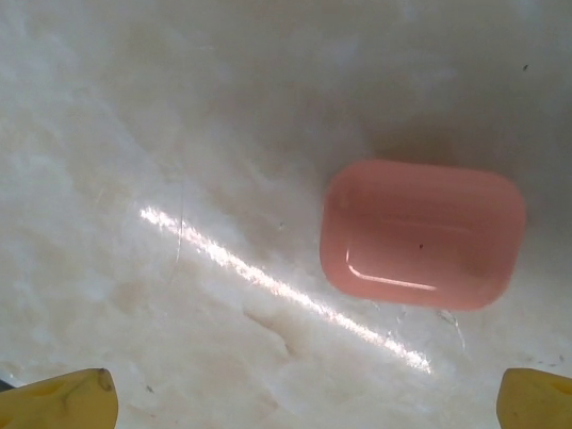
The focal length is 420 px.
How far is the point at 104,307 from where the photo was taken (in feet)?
0.56

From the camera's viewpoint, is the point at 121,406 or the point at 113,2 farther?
the point at 121,406

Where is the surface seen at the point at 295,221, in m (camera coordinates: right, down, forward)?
(0.003, 0.003, 0.147)

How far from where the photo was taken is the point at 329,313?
0.15m

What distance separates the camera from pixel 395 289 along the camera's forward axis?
130 millimetres

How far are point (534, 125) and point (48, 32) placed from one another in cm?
16.2

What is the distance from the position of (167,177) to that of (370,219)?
0.242 feet

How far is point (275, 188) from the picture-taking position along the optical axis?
14.5 cm

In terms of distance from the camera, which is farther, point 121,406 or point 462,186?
point 121,406

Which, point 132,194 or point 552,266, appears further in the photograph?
point 132,194

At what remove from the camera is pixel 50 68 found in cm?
15.1

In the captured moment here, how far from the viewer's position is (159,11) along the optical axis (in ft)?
0.46

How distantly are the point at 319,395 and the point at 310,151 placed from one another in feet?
0.31

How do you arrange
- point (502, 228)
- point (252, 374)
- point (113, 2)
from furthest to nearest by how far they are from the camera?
1. point (252, 374)
2. point (113, 2)
3. point (502, 228)

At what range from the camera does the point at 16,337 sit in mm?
182

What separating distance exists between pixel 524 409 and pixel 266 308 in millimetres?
94

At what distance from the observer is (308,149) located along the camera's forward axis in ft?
0.46

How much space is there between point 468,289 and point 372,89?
0.226 ft

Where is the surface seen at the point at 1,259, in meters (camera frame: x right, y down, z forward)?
(-0.116, 0.018, 0.174)

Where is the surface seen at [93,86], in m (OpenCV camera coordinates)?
(-0.067, -0.044, 0.149)

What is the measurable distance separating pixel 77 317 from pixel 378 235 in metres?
0.13

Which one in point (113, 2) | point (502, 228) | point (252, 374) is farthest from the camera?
point (252, 374)

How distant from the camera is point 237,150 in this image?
5.70 inches
